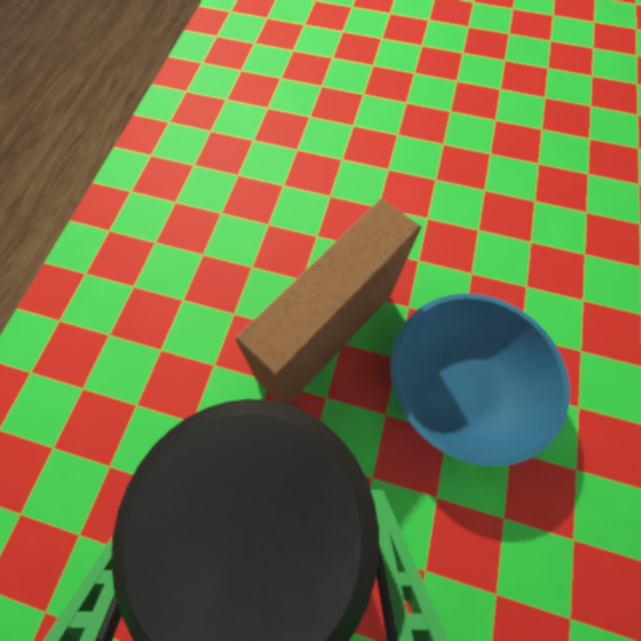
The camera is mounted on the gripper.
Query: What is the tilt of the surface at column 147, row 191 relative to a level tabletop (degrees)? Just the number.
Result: 0
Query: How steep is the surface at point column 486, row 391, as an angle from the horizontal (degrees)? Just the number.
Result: 0
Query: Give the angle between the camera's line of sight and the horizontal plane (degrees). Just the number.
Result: 68
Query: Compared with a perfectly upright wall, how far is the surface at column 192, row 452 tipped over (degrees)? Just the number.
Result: 90
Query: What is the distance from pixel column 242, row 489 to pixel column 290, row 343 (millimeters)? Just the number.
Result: 80
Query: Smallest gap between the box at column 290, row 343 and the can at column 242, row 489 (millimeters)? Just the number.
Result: 19
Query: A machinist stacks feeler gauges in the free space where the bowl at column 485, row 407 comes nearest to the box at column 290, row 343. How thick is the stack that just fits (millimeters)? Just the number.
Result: 18
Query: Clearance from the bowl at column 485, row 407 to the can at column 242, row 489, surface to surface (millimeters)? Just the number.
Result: 43
